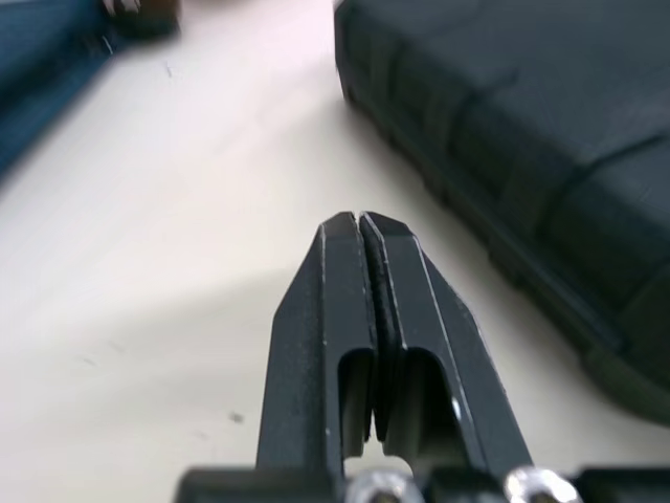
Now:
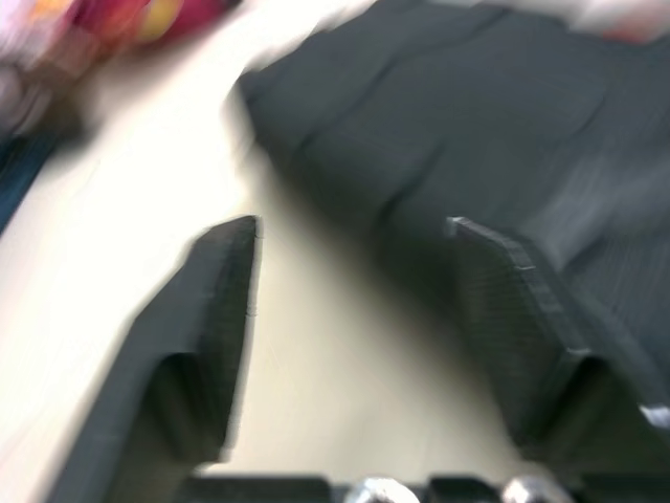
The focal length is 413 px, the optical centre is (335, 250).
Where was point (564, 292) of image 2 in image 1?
on the gripper
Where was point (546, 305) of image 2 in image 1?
on the gripper
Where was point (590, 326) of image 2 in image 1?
on the gripper
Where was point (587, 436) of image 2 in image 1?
on the gripper
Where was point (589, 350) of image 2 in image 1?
on the gripper
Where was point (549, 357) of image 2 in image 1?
on the gripper
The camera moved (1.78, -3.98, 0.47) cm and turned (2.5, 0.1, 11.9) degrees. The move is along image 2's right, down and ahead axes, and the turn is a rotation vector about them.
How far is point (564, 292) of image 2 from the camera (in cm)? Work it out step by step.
In image 1: it moves with the camera, so can't triangulate
Depth ≈ 6.5 cm
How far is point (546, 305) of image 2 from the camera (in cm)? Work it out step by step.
In image 1: it moves with the camera, so can't triangulate
Depth ≈ 6.3 cm
